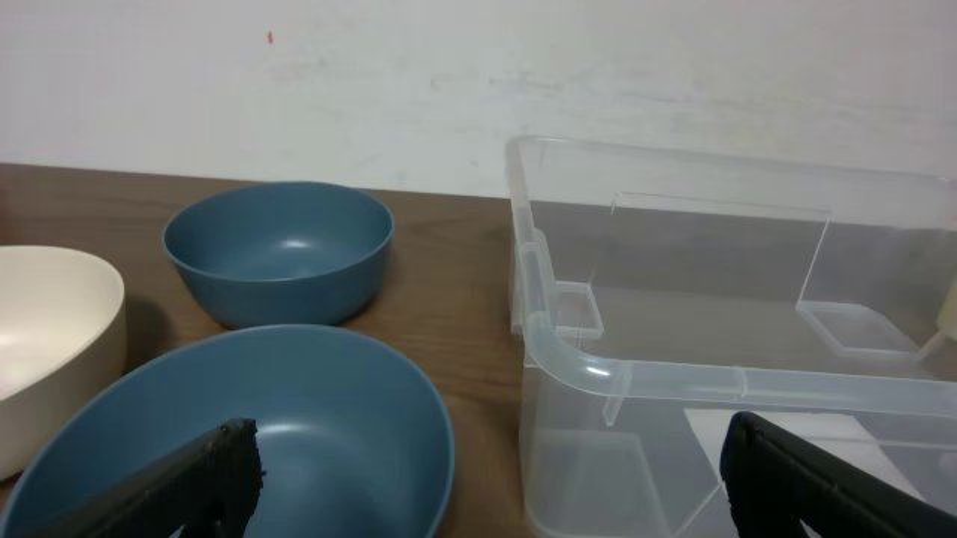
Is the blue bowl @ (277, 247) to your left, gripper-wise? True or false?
True.
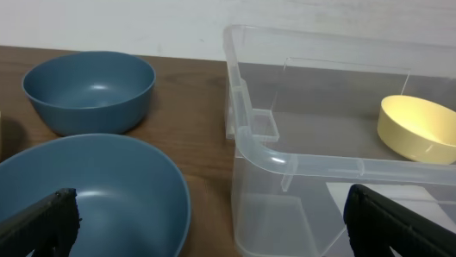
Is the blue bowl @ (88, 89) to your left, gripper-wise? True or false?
True.
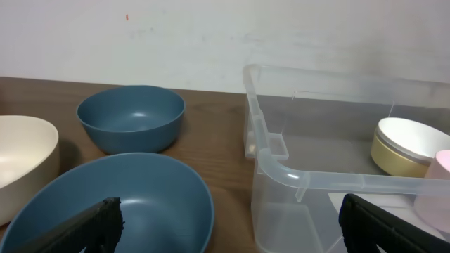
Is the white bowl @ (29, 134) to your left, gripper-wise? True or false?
True.
